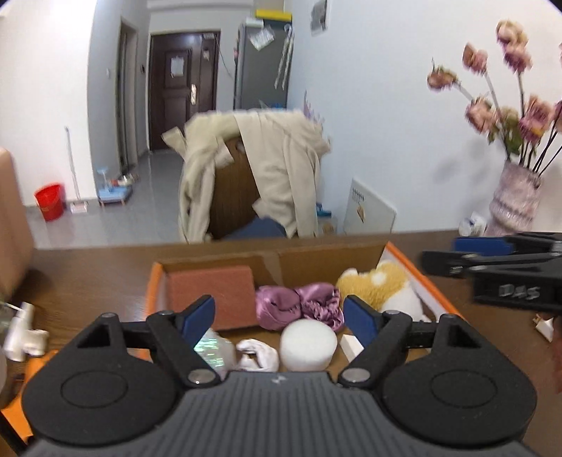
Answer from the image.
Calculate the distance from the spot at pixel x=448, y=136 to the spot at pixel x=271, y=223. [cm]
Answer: 70.3 centimetres
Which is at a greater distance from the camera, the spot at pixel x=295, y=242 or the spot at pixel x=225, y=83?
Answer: the spot at pixel x=225, y=83
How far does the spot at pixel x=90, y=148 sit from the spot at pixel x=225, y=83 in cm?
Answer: 260.0 centimetres
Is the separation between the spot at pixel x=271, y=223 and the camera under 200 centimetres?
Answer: yes
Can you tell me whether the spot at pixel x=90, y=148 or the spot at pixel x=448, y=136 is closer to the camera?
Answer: the spot at pixel x=448, y=136
